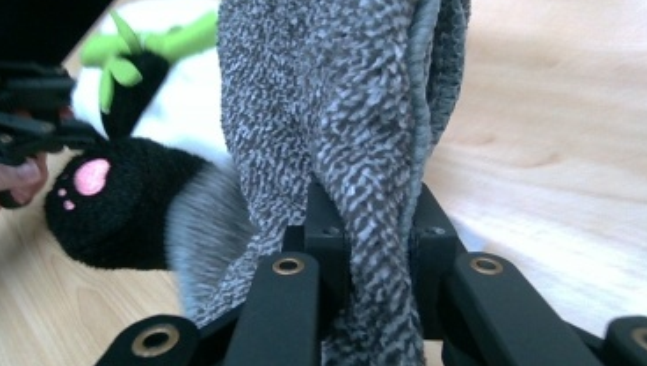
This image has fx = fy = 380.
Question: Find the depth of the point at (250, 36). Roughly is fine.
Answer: Approximately 0.11 m.

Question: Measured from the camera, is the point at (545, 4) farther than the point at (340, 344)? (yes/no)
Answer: Yes.

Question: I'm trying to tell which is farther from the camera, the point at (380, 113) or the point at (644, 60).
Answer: Farther: the point at (644, 60)

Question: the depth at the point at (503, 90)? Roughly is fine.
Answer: That's 0.22 m.

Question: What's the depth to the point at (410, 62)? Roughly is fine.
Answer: Around 0.08 m.

